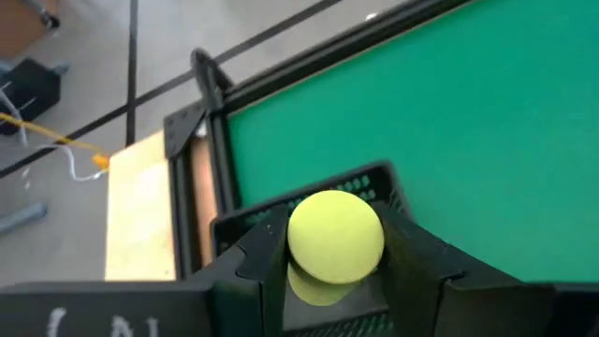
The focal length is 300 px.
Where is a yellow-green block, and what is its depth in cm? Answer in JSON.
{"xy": [334, 233], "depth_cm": 8.9}
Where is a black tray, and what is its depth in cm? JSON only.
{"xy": [375, 178], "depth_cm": 24.2}
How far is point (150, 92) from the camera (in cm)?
190.9
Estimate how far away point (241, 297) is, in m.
0.05
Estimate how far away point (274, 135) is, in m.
0.34
